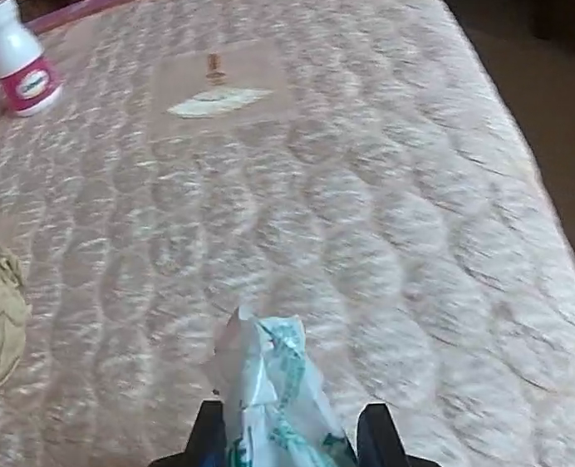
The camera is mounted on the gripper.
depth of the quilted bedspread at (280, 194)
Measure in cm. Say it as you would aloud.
Twenty-six centimetres

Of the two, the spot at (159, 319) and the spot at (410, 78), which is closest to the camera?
The spot at (159, 319)

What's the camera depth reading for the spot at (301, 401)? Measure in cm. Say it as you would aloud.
Eleven centimetres

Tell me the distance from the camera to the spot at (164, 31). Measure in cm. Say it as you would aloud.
Forty-eight centimetres

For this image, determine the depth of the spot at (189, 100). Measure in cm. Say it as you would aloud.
Thirty-six centimetres

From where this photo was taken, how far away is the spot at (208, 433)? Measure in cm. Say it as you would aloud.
Ten centimetres

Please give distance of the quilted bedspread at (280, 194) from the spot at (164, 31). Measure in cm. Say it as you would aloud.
Thirty-one centimetres

